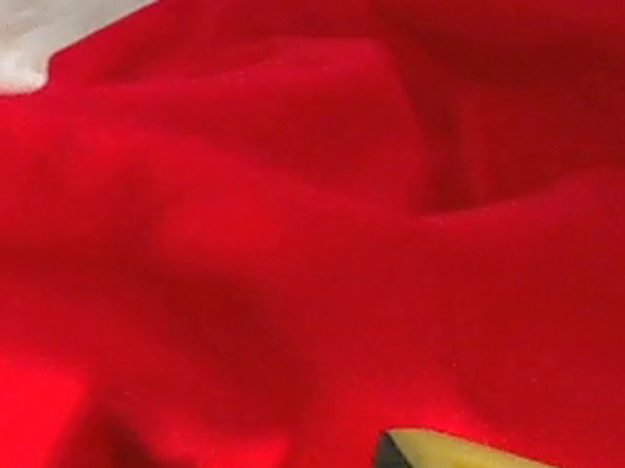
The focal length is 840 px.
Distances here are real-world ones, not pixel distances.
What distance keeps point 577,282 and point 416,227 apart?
0.178ft

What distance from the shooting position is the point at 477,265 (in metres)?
0.246

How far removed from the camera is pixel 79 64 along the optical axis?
14.35 inches

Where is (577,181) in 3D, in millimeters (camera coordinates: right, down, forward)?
(80, -17, 273)

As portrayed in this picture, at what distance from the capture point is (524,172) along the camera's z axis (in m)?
0.295

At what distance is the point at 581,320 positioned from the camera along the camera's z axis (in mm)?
256

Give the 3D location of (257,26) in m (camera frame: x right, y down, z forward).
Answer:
(-0.022, -0.083, 0.330)

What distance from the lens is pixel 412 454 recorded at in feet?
0.284

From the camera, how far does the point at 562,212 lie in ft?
0.862

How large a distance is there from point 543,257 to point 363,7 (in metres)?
0.118

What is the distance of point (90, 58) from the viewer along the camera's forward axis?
36.2 centimetres

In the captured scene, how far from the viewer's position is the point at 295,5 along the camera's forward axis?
325mm

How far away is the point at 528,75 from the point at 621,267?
0.250 ft

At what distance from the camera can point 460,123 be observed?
0.997 feet

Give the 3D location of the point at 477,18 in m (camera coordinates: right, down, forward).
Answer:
(0.057, -0.076, 0.300)
